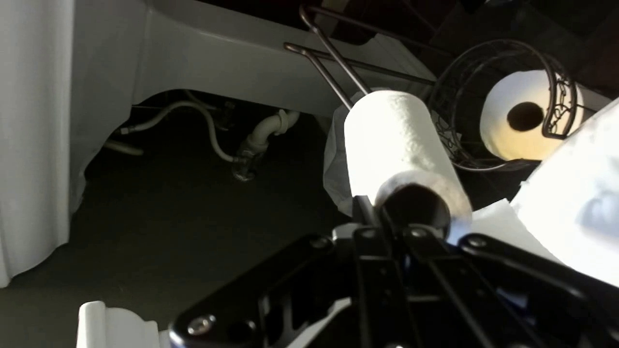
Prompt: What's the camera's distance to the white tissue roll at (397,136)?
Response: 6.7 inches

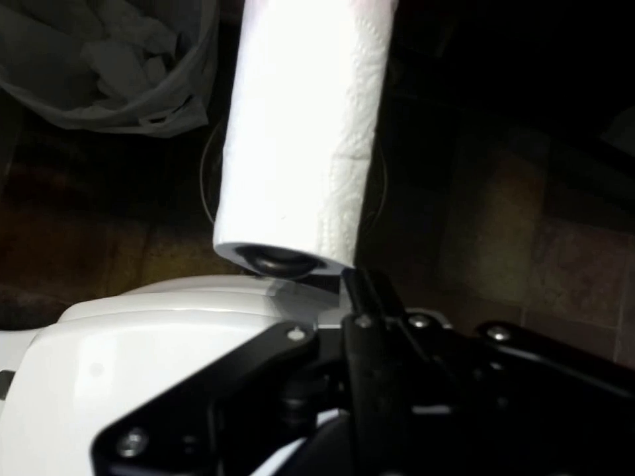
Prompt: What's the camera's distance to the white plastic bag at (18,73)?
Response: 21.0 inches

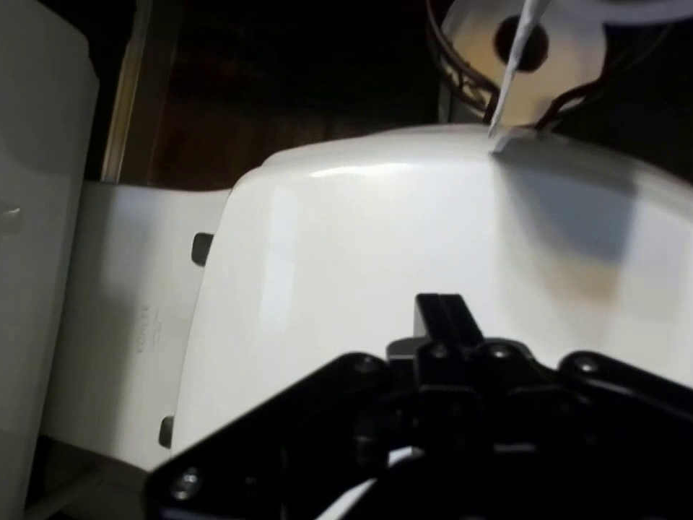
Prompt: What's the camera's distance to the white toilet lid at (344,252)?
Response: 13.0 inches

